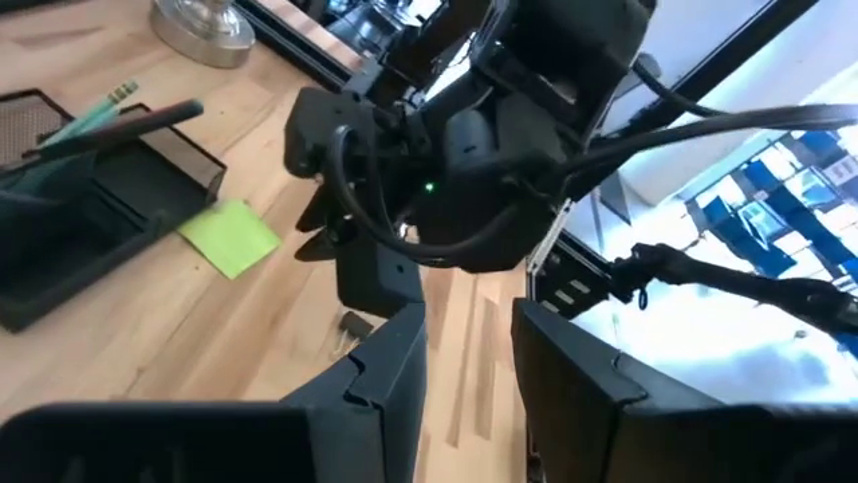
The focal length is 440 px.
### what sideways move puts the gripper in line with the black organizer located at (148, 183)? In mm, please. Roughly is fine. Positive means right.
-286

### What's the camera's distance to the black organizer? In mm, please. Roughly is fine.
417

